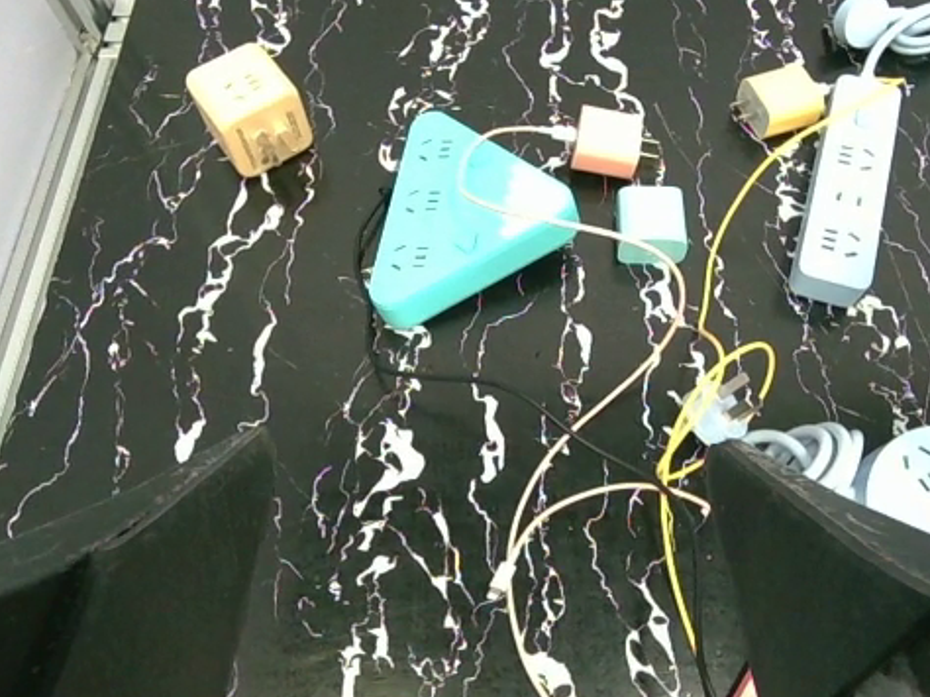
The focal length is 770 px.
[INFO] depth to the teal triangular power strip @ x=444, y=248: 0.456 m
[INFO] camera range to the white power strip @ x=836, y=258: 0.462 m
[INFO] the white power strip @ x=836, y=258 span across: 0.046 m
